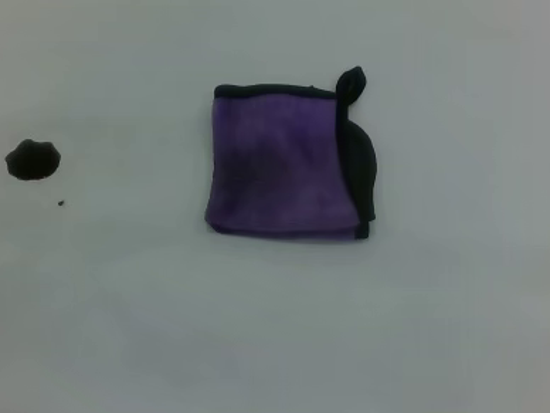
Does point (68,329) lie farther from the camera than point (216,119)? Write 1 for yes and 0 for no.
0
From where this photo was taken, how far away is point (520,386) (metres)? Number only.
0.503
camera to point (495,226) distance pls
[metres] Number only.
0.563
